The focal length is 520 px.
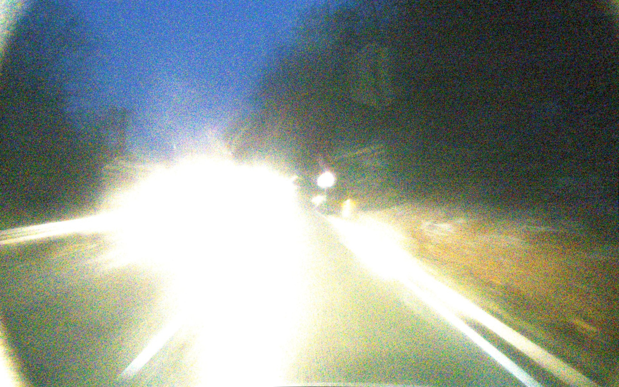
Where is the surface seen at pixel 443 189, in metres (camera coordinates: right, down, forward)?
(5.99, -0.05, 24.23)

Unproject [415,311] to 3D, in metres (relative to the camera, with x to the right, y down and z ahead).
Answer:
(1.37, 1.56, 7.04)

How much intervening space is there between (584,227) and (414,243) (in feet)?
21.2

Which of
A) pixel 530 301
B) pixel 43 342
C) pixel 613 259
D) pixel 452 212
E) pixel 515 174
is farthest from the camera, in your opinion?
pixel 452 212

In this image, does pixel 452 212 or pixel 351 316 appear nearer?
pixel 351 316

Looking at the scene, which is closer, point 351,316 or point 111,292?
point 351,316

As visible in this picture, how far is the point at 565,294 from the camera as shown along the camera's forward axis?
687 centimetres

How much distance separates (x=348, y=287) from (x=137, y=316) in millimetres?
3465

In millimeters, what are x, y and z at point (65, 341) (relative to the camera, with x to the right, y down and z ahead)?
(-2653, 1528, 5539)

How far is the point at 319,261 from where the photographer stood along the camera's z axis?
463 inches

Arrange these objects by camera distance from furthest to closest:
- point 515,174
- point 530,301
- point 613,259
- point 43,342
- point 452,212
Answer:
1. point 452,212
2. point 515,174
3. point 530,301
4. point 613,259
5. point 43,342

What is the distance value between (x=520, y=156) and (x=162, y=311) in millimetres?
14507

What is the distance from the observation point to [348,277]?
9758 mm

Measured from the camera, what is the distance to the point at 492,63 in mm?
16647

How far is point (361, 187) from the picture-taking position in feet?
175

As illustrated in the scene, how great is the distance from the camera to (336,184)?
53273 millimetres

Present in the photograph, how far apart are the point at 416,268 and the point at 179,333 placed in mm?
5658

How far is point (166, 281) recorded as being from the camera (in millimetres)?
8950

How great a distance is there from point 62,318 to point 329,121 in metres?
47.6

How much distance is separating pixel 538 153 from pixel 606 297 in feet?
33.2

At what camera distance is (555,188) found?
11.2 metres

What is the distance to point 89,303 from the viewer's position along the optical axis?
23.7 ft

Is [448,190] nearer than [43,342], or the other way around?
[43,342]
